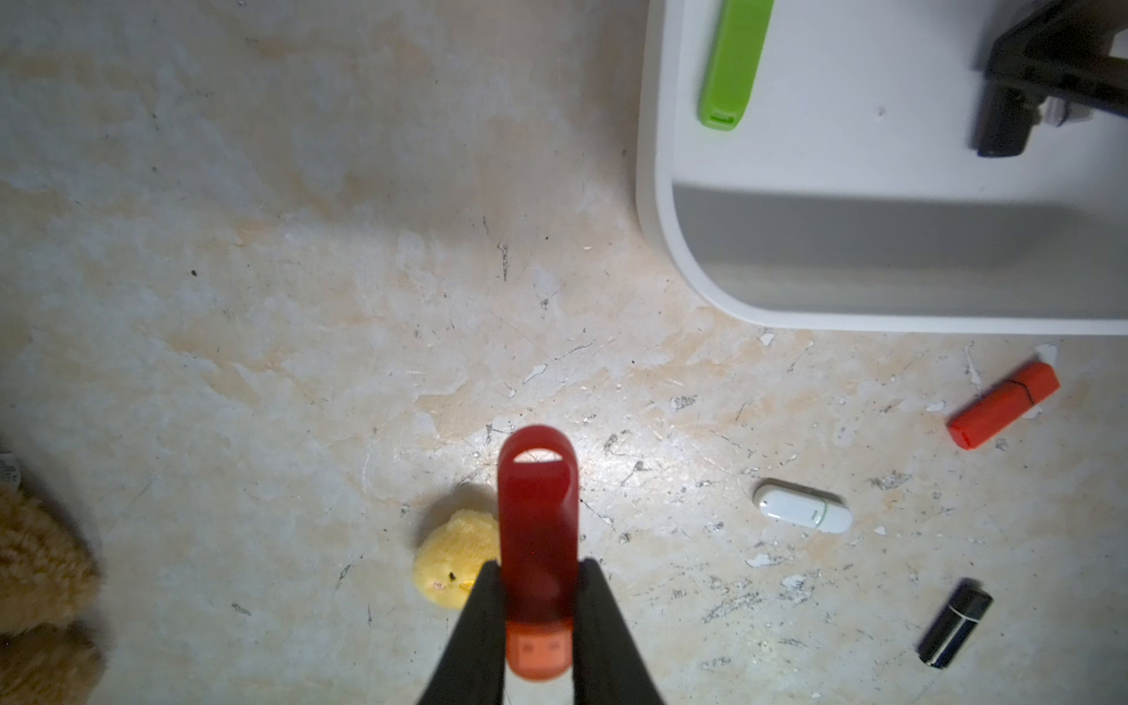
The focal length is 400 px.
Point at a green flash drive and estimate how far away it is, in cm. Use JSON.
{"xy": [742, 27], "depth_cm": 16.1}
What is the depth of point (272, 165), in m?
0.177
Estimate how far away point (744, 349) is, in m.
0.207
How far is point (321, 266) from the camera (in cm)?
18.7
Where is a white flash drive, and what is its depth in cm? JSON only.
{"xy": [789, 505], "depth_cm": 22.2}
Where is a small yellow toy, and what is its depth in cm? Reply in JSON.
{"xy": [464, 541], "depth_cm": 19.9}
